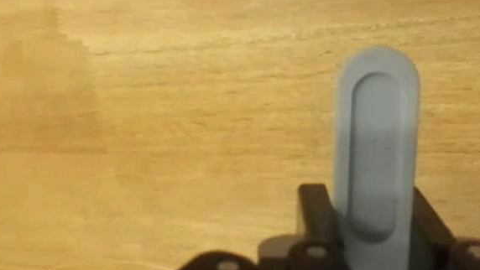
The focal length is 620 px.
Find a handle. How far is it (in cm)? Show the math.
Location: (378, 142)
Endpoints: (333, 195), (413, 199)
Apparent span = √((413 - 333)² + (199 - 195)²) = 80 px
True span ≈ 1.9 cm
Depth = focal length · true span / apparent span = 620 · 1.9 / 80 = 14.7 cm
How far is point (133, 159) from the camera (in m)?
0.407
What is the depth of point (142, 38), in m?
0.378
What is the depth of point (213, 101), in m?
0.375
